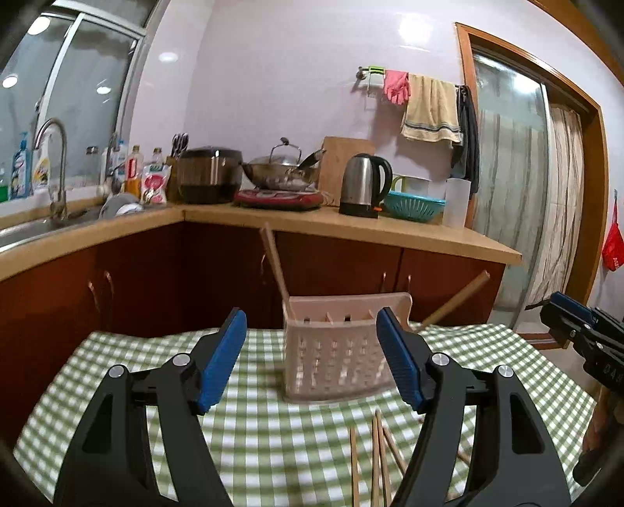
- Which is farther out, the pale pink perforated utensil basket at pixel (335,351) or the worktop at pixel (116,348)?
- the worktop
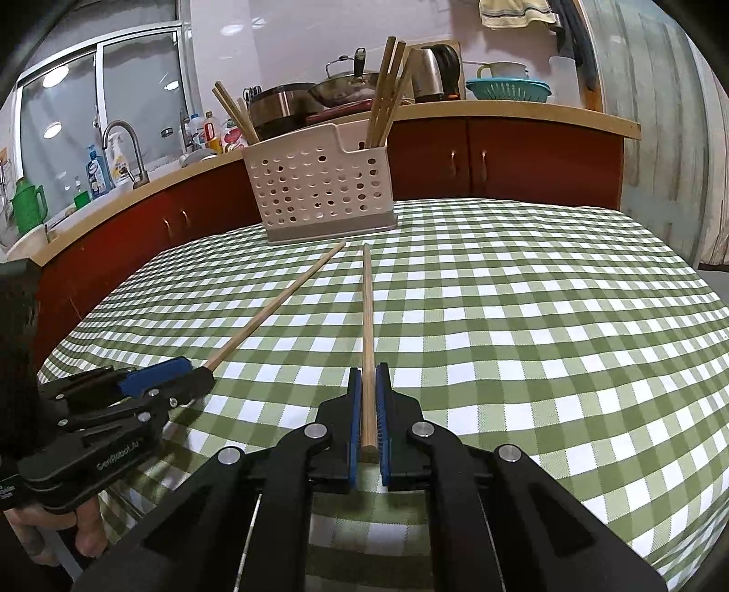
- Which is farther out, the holder at pixel (319,191) or the red-fronted kitchen counter at pixel (501,154)?
- the red-fronted kitchen counter
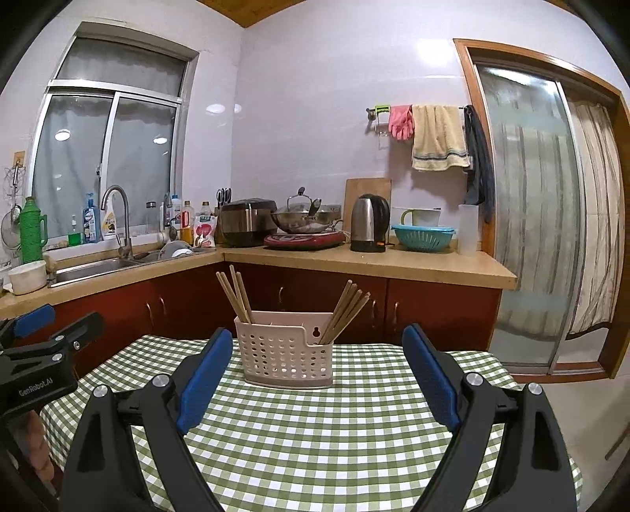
- Which is farther out, the surface at (212,109) or the surface at (503,303)?
- the surface at (212,109)
